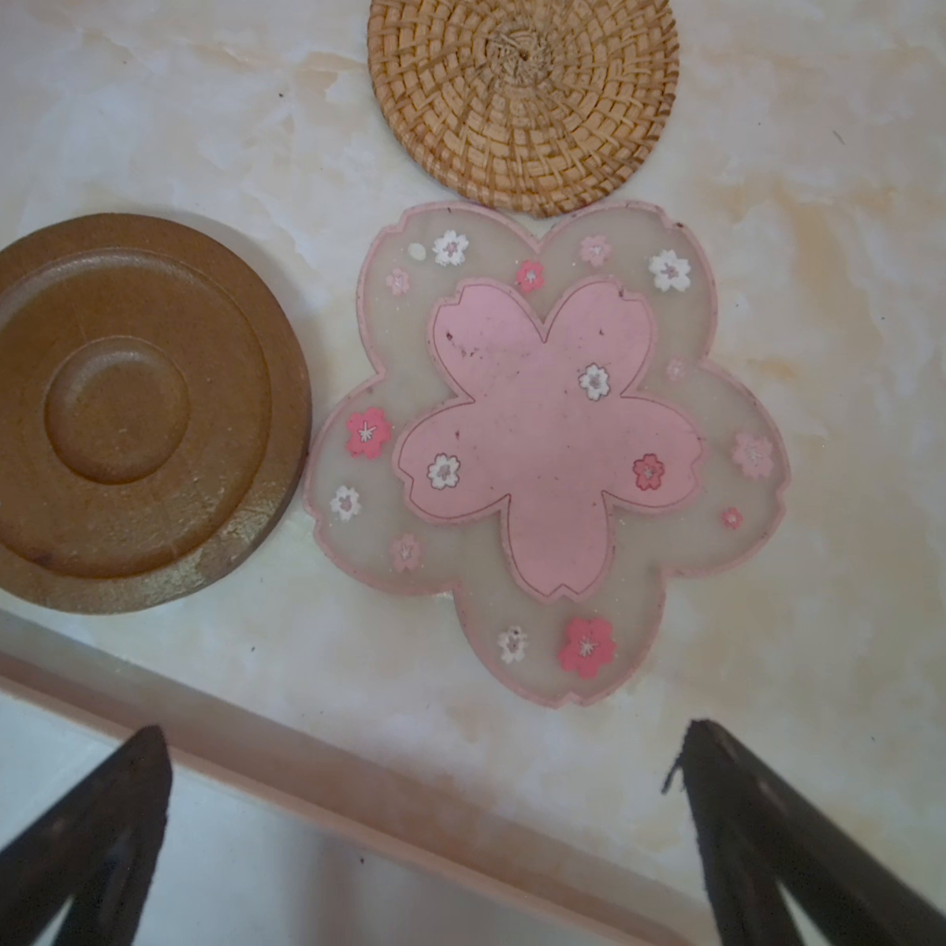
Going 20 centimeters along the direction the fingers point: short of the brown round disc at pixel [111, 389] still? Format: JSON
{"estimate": false}
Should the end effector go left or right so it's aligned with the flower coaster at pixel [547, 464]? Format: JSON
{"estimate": "right"}
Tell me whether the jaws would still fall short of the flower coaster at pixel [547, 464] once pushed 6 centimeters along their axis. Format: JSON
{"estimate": true}
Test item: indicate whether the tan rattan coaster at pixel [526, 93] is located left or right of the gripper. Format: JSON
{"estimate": "right"}
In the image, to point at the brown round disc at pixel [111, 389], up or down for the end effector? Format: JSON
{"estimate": "up"}
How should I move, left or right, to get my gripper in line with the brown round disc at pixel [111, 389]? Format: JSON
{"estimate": "left"}
